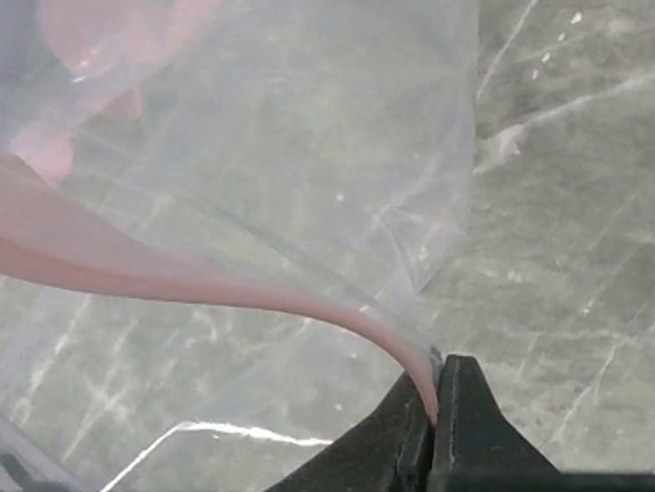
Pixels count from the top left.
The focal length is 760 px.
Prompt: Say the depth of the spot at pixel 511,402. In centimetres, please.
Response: 31.0

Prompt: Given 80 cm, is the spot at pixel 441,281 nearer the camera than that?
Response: yep

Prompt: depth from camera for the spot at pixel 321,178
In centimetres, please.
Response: 39.9

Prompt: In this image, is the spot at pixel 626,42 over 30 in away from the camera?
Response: nope

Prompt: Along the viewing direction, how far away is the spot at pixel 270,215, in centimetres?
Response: 41.8

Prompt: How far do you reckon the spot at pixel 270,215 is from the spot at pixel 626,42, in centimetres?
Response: 20.4

